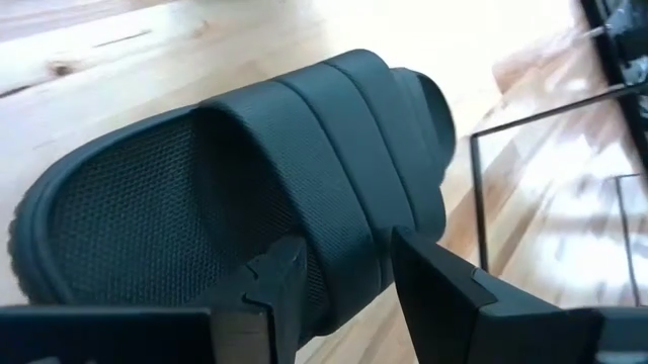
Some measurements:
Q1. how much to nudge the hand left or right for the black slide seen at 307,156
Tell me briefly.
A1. 0.016 m left, more or less.

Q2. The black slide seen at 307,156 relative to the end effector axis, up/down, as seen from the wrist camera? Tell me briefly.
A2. Looks like 0.028 m up.

